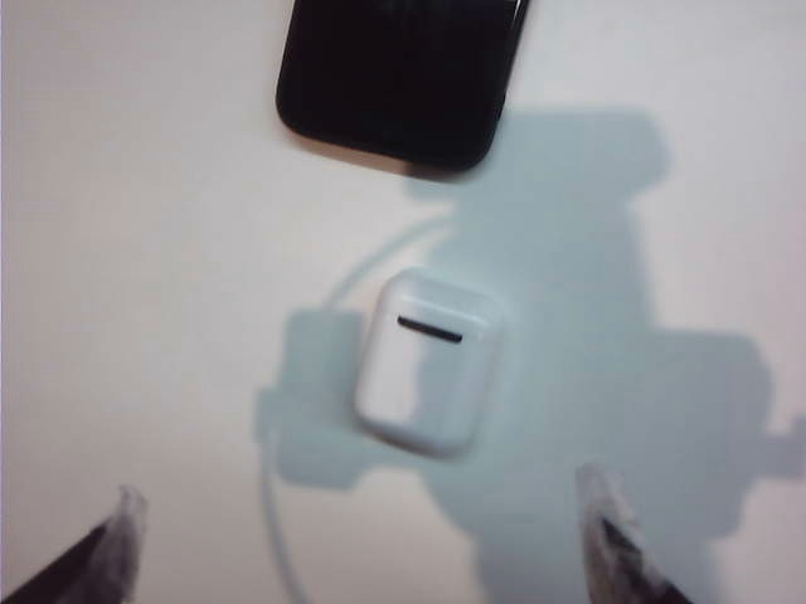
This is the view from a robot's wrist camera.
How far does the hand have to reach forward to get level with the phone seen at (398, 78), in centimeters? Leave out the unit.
14.3
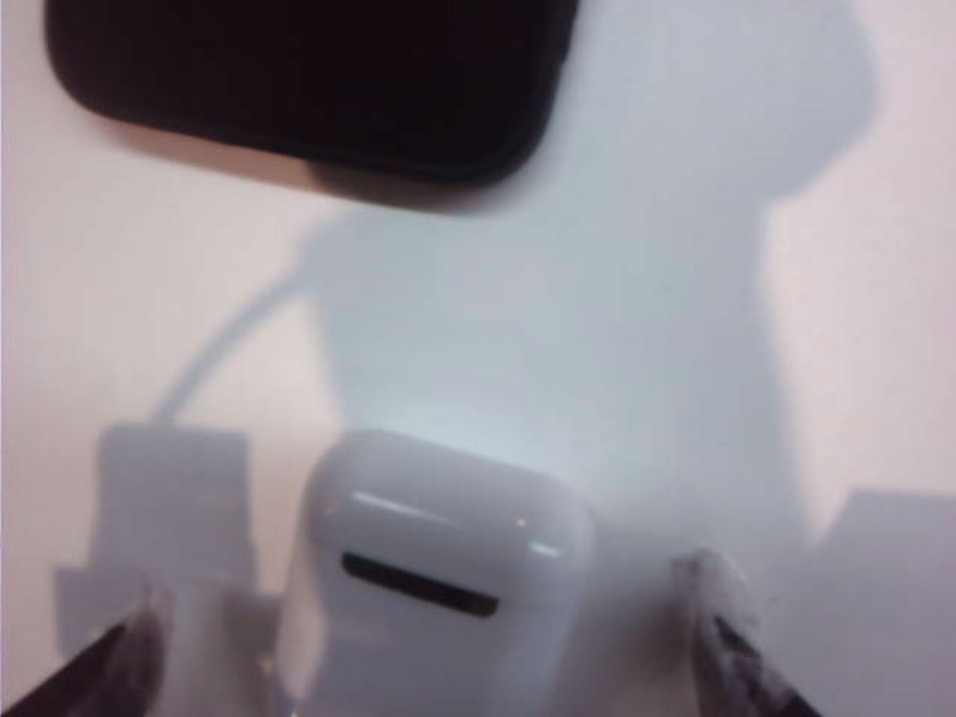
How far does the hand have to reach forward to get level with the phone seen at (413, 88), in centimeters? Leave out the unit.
3.8
